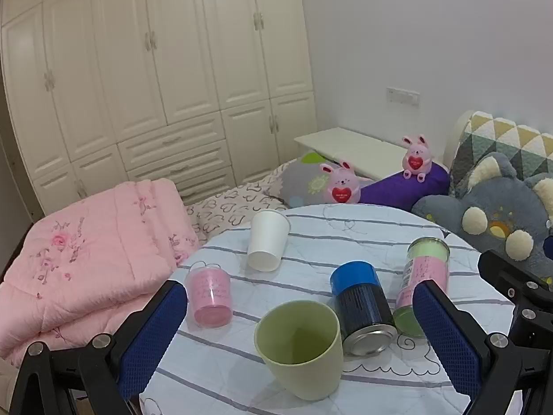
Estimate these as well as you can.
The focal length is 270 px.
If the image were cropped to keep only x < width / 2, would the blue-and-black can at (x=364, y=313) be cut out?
Yes
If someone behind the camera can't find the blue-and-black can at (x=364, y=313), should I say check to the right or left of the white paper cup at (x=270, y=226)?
Right
